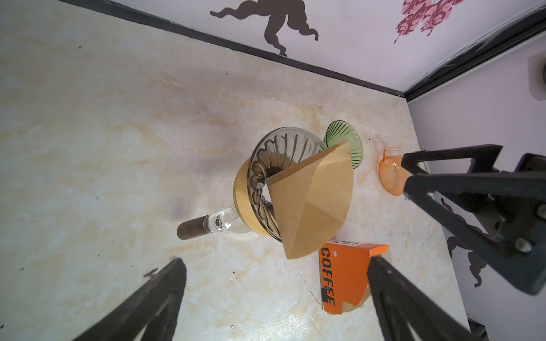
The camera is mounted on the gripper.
the dark handle horizontal side vs hand: Left.
remaining stroke from the gripper tips to the dark handle: 11.4 centimetres.
